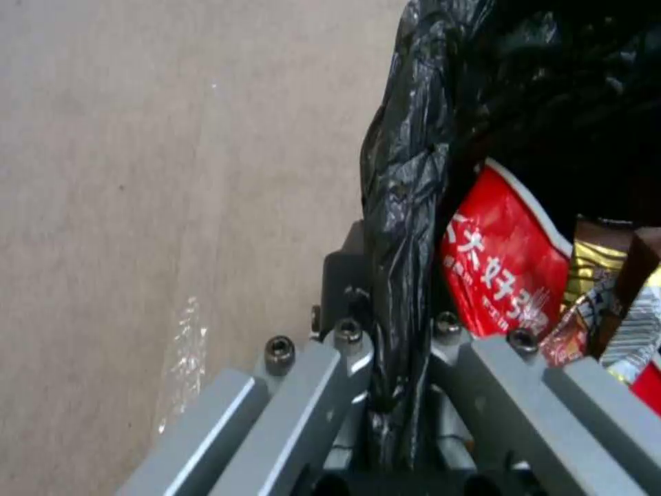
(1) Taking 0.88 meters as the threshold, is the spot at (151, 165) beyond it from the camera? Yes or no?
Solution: no
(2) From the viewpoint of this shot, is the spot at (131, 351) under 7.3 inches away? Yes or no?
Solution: no
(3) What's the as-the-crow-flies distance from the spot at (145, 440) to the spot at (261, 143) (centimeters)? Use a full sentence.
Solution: The estimated distance from the spot at (261, 143) to the spot at (145, 440) is 32.1 centimeters.
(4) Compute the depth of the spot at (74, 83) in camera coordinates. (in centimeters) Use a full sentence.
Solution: Relative to the camera, the spot at (74, 83) sits at a depth of 54.5 centimeters.
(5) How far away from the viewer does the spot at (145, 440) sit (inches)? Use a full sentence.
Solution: The spot at (145, 440) is at a depth of 13.5 inches.
